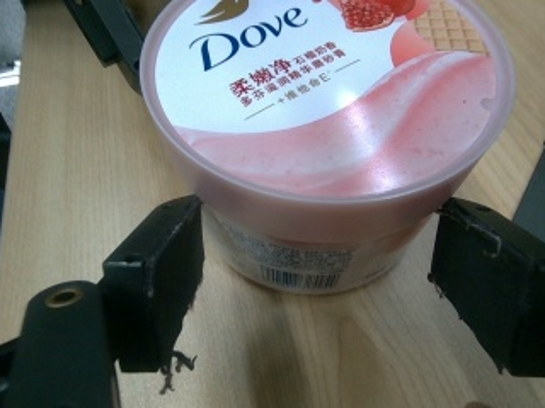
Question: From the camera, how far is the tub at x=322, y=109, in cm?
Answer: About 7.6 centimeters.

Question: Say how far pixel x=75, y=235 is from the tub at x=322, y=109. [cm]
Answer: Approximately 12.8 centimeters.

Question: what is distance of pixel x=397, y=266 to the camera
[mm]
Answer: 144 millimeters, roughly.

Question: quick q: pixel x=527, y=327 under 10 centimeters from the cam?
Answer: yep

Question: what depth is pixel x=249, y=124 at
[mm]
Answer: 75 millimeters.

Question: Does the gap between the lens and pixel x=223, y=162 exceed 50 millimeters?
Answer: yep

